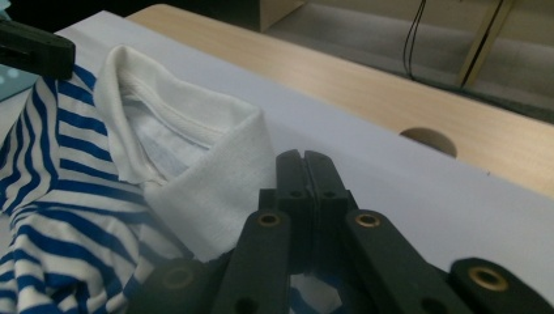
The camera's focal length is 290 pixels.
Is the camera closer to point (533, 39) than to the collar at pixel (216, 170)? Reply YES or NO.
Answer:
NO.
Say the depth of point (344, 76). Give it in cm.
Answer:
32.4 cm.
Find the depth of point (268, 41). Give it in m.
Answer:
0.397 m.
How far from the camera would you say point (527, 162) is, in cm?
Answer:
22.1 cm.
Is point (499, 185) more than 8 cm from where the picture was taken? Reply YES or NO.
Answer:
YES.
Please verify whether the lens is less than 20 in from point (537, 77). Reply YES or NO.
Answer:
NO.
